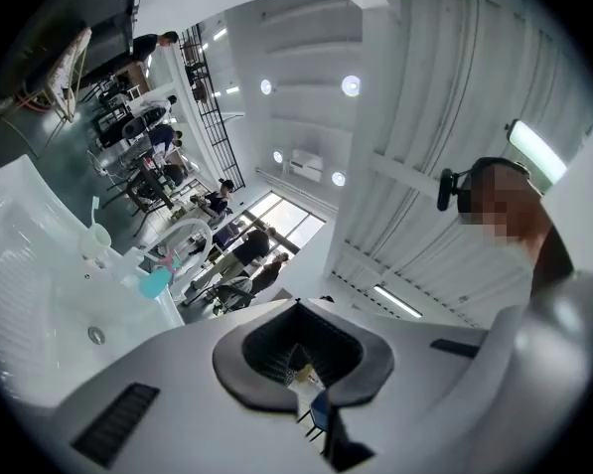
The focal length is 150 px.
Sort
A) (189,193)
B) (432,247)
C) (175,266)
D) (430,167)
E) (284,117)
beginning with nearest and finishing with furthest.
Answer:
(175,266)
(430,167)
(432,247)
(284,117)
(189,193)

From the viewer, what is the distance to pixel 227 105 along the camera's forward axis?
17.802ft

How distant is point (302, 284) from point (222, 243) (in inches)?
101.47

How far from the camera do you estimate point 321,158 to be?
485.4 centimetres

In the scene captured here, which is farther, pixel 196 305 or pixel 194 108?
pixel 194 108

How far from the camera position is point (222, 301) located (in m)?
1.56

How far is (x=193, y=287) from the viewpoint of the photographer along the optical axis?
206.6 centimetres

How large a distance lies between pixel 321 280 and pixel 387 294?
2142 mm

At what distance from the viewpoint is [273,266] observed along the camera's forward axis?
10.096ft

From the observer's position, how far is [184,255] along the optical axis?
10.672ft

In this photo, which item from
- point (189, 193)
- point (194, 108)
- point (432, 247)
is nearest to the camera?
point (432, 247)

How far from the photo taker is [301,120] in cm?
475.8

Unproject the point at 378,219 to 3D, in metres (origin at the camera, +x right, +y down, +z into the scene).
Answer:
(1.224, -0.257, 2.051)

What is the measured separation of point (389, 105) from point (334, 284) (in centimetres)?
434.8

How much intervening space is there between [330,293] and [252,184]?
6077 mm

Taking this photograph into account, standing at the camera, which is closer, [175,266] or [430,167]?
[175,266]

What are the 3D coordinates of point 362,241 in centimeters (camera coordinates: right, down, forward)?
(122.0, 10.0, 266.4)

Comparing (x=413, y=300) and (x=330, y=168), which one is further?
(x=330, y=168)

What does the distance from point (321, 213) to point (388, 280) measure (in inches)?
154.92

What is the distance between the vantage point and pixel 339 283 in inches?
173.16

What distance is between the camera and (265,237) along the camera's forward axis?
103.72 inches

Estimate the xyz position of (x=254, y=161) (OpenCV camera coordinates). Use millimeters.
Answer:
(-2048, -3685, 6685)

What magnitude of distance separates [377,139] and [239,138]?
6.25 m
